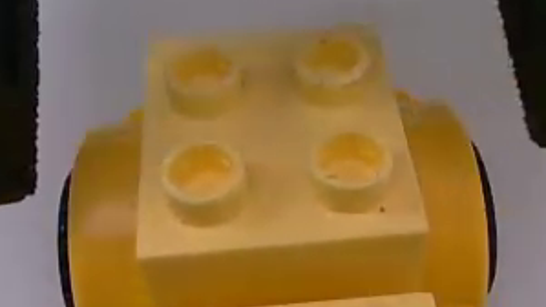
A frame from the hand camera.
### the studded yellow block seen at 278,183, width
Tell me briefly.
Just about 32 mm.

### Along the viewing direction, how far away is the studded yellow block seen at 278,183? Tell me briefly.
Looks like 82 mm.

